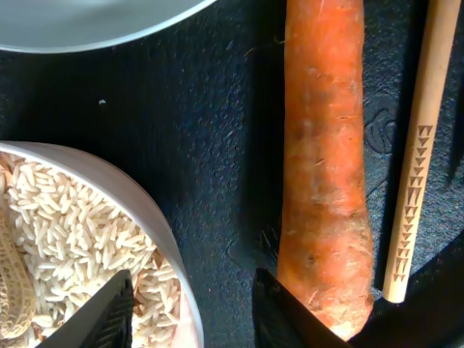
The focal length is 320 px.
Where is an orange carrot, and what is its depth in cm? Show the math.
Position in the image: (325, 165)
Opposite edges: (284, 170), (363, 170)
Apparent size = 363 - 284 = 79 px
Real size ≈ 2.3 cm
Distance from the camera = focal length × real size / apparent size = 320 × 2.3 / 79 = 9.3 cm
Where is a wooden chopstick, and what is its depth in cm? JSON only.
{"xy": [417, 165], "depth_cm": 10.9}
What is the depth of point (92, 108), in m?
0.12
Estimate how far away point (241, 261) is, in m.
0.13
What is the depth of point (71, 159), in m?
0.10
